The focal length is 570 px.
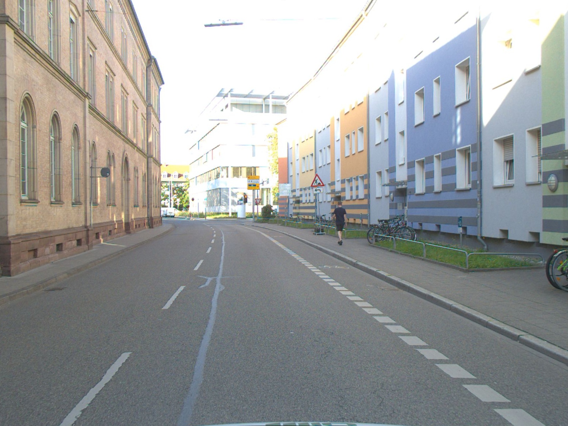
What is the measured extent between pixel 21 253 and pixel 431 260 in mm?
10862

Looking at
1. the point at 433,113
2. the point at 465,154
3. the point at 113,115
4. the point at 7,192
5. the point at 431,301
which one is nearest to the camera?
the point at 431,301

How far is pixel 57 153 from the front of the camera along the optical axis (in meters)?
19.1

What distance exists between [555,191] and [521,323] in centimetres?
682

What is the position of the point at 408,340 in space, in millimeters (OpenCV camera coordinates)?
(1545, 1510, 7126)

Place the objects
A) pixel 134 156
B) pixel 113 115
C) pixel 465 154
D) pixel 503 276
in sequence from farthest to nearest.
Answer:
1. pixel 134 156
2. pixel 113 115
3. pixel 465 154
4. pixel 503 276

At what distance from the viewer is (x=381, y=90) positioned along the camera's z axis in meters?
30.1

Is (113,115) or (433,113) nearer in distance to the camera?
(433,113)

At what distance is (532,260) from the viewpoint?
13996 millimetres

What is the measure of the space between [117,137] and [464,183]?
2093 cm

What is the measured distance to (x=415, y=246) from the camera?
1832cm

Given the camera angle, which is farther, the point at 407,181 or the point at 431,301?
the point at 407,181

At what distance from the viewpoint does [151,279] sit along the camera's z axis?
44.7 ft

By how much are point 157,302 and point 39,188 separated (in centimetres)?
831

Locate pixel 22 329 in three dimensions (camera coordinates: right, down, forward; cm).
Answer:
(-376, 159, 824)

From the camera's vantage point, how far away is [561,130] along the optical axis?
13.4 meters

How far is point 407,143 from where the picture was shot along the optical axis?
84.5 feet

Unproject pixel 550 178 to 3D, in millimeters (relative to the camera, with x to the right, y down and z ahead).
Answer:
(6411, -785, 13827)

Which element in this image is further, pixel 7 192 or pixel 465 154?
pixel 465 154

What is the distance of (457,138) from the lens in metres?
19.8

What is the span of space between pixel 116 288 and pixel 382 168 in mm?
20119

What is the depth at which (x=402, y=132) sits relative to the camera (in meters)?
27.0

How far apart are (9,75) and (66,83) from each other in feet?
19.7
